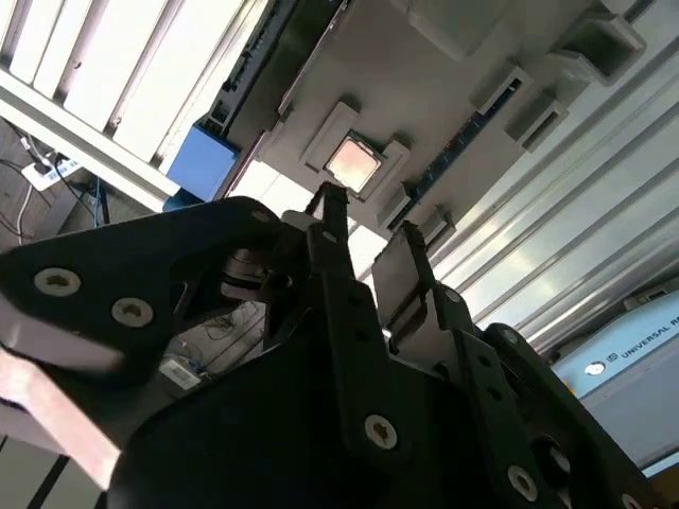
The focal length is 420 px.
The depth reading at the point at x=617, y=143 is 319 mm.
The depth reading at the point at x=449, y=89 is 293 mm.
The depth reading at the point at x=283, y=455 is 62 mm.
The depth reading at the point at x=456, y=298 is 125 mm.
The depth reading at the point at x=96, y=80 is 306 mm.
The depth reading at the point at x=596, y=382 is 399 mm.
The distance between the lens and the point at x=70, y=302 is 65 mm.
